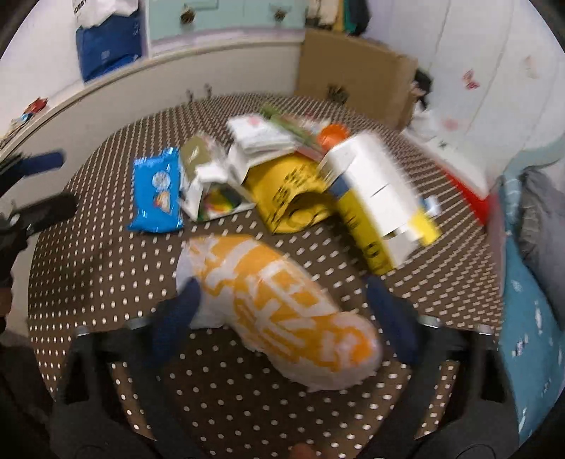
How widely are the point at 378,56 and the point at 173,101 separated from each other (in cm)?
73.1

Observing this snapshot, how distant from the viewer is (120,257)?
0.485ft

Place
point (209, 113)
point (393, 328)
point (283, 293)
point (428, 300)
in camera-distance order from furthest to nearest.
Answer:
point (209, 113)
point (428, 300)
point (283, 293)
point (393, 328)

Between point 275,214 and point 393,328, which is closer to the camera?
point 393,328

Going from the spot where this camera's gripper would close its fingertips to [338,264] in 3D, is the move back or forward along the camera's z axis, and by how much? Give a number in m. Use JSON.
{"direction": "forward", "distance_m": 0.039}

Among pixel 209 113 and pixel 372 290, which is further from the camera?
pixel 209 113

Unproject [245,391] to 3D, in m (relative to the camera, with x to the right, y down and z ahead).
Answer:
(-0.024, 0.109, 0.103)

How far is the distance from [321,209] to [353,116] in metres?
0.259

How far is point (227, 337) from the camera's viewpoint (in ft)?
0.411

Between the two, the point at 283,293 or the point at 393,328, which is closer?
the point at 393,328

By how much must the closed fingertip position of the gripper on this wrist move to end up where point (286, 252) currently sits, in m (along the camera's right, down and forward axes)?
(0.001, -0.009, 0.042)

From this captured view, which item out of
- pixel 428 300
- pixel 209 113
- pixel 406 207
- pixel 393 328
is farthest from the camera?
pixel 209 113

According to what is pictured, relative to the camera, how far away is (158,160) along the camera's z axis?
18.1cm

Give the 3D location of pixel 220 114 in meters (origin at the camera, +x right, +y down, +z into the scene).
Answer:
(-0.101, -0.163, 0.309)

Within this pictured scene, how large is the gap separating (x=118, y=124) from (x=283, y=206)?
0.630 meters

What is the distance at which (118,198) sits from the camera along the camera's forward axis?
18.7 centimetres

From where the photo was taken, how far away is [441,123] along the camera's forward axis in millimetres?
1055

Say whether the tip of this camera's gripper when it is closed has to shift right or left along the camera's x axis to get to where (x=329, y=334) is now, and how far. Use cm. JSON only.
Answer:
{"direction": "right", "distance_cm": 1.9}

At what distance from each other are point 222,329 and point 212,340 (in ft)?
0.036

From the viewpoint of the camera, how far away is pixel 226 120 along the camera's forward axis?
0.298m

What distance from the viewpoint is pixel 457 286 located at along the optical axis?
0.158m

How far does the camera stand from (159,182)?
17.5cm

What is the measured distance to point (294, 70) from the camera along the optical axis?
0.824 metres

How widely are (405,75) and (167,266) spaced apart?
899 mm

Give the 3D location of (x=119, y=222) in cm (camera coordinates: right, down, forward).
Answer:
(-16.0, 0.5, 16.8)

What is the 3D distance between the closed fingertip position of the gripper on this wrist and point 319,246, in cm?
5.7

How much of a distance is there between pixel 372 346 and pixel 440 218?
0.206 m
